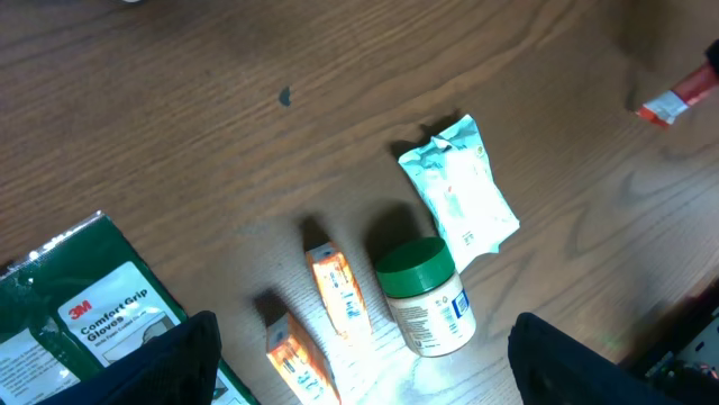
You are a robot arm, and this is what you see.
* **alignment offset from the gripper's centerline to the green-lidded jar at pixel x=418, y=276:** Right 4.5 cm, then down 10.6 cm
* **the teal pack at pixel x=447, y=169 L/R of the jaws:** Right
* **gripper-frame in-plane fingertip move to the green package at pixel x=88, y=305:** Left 20.8 cm, then down 11.9 cm
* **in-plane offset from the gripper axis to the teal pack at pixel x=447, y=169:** Right 7.7 cm, then down 4.5 cm
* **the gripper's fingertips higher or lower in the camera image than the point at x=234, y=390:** Higher
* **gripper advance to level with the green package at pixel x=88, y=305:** 14.2 cm
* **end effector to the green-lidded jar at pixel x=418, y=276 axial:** 16.2 cm
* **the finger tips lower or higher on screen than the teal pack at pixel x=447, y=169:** Lower
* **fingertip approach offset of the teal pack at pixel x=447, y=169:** 23.7 cm
